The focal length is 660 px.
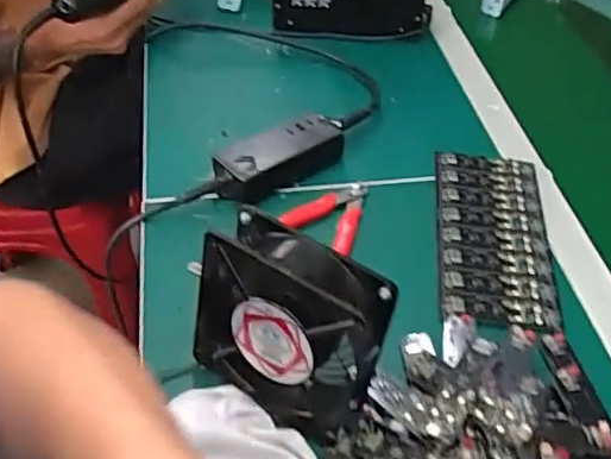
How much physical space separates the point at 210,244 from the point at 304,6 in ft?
1.593

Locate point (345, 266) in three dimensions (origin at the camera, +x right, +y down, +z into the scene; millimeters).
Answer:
(26, 22, 414)

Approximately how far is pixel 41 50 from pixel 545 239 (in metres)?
0.617

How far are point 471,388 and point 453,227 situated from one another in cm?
17.8

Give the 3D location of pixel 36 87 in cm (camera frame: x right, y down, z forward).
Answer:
(-36.2, -19.5, 92.3)

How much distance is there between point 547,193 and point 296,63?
1.078 ft

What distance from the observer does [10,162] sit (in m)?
0.890

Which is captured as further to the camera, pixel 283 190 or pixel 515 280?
pixel 283 190

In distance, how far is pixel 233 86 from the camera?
2.563ft

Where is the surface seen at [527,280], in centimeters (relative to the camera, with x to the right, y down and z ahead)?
(18.7, 4.2, 55.0)

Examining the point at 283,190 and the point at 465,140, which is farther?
the point at 465,140

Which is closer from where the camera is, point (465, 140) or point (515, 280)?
point (515, 280)

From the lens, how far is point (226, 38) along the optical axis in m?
0.801

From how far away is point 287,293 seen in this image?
1.367 ft

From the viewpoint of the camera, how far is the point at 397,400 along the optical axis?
1.510ft

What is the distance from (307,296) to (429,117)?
0.383 m

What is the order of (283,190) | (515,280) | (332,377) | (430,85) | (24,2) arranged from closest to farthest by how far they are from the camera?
(332,377)
(515,280)
(283,190)
(430,85)
(24,2)

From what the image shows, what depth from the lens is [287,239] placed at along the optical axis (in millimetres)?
428

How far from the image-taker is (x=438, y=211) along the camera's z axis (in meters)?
0.603

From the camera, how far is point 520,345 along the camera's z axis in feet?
1.607

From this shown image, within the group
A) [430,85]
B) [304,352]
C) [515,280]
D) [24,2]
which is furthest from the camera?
[24,2]

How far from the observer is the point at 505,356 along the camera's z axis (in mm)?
490

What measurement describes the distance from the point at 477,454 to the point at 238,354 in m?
0.168
